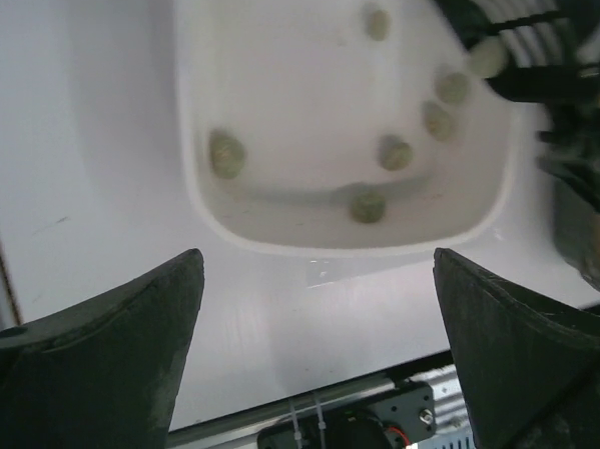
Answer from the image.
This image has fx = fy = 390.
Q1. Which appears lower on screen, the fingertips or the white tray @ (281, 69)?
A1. the fingertips

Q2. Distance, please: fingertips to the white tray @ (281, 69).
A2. about 252 millimetres

